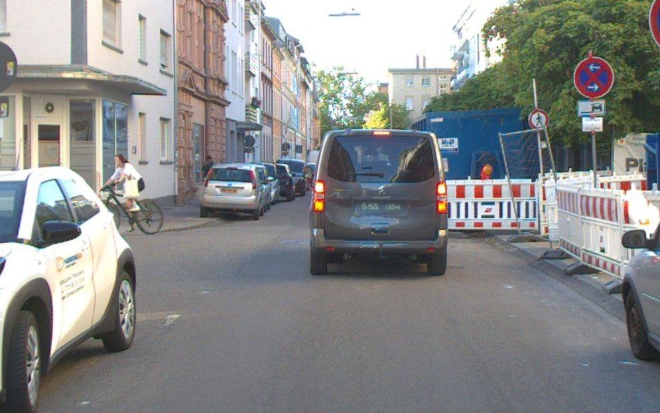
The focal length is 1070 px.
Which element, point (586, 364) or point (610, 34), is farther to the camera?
point (610, 34)

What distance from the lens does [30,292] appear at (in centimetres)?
676

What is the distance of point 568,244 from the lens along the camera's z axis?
51.6 ft

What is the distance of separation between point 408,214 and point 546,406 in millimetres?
7263

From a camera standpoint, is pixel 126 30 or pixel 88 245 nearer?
pixel 88 245

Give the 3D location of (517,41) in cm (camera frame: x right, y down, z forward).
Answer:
(396, -332, 2234)

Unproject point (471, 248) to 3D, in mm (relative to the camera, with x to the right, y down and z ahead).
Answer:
(2660, 748, 19958)

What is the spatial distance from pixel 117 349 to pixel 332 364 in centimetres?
199

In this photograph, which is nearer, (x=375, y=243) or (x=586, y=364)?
(x=586, y=364)

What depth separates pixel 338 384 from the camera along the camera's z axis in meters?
7.42

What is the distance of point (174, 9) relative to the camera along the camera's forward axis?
125ft

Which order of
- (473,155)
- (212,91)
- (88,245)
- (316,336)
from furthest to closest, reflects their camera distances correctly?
(212,91)
(473,155)
(316,336)
(88,245)

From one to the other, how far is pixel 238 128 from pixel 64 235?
154 ft

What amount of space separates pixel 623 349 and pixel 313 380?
298 centimetres

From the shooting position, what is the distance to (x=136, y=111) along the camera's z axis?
31.8 meters

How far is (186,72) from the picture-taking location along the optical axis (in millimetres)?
39926

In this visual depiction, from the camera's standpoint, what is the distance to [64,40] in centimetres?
2602

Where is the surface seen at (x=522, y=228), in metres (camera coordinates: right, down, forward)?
(3.92, 0.42, 21.69)

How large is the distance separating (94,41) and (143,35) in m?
6.51

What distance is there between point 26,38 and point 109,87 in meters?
2.82

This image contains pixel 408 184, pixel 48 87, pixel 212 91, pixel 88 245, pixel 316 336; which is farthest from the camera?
pixel 212 91

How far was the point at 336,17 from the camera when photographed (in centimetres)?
4418

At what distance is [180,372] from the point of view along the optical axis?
8.08m
